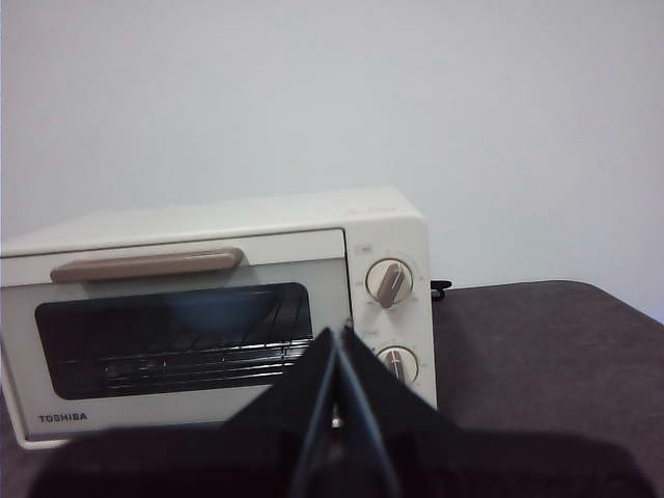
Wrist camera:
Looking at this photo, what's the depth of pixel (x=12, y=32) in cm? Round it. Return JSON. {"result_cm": 68}
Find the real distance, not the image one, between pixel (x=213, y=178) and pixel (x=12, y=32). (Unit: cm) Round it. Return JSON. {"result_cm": 35}
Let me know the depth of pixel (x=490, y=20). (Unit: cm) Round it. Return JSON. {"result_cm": 70}
